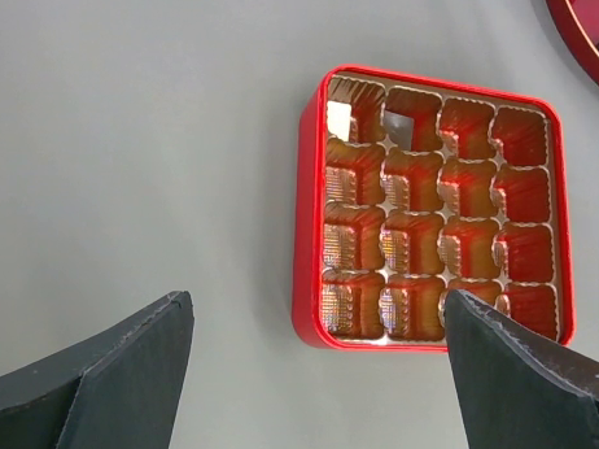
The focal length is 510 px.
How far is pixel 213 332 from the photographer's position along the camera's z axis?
33.2cm

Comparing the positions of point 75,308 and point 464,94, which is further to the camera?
point 464,94

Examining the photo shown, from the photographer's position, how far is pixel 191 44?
0.369 m

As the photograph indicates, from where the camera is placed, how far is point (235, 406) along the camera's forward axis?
32.6 cm

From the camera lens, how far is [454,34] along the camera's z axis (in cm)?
43.0

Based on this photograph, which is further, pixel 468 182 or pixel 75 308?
pixel 468 182

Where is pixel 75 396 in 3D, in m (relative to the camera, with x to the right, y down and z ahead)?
(-0.036, 0.027, 0.081)

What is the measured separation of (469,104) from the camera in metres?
0.362

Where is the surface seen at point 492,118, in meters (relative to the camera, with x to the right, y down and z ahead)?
(0.141, -0.078, 0.369)

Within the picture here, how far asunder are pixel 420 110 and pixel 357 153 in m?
0.061

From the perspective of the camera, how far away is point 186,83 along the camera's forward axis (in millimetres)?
362

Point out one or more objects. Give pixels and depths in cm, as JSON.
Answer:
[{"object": "red gridded tray", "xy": [307, 225], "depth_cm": 32.4}]

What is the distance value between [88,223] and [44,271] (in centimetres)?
3.9

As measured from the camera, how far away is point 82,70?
34.6cm

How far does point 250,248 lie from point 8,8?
0.743 feet

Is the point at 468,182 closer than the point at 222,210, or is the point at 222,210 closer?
the point at 222,210

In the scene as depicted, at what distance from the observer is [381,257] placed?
13.77 inches
